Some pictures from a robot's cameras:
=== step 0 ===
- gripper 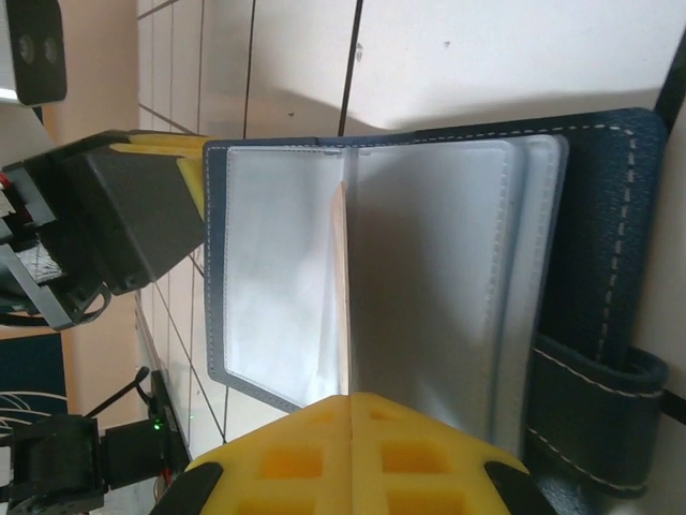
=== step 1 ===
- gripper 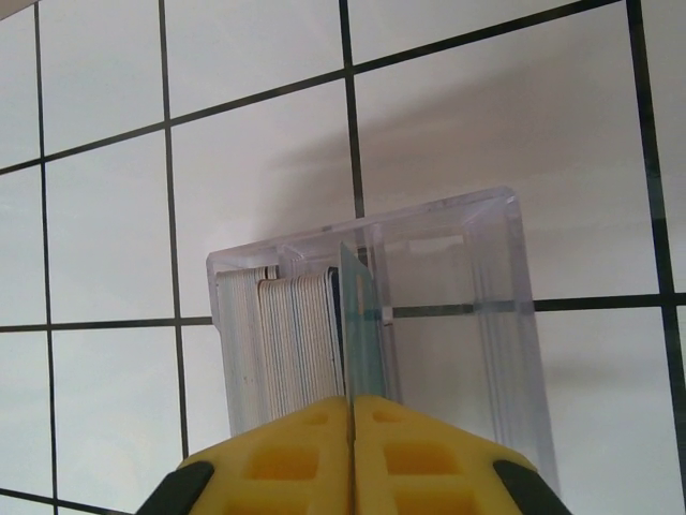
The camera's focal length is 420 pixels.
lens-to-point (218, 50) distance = 20 centimeters
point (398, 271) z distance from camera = 16 centimeters
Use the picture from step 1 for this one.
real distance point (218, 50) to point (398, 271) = 14 centimeters
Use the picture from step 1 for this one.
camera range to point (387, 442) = 7 centimeters
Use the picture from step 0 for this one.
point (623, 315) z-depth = 7 centimeters
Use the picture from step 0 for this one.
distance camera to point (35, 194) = 16 centimeters
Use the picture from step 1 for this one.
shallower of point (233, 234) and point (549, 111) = point (549, 111)
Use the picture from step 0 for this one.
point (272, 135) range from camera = 20 centimeters
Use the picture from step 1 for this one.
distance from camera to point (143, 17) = 22 centimeters
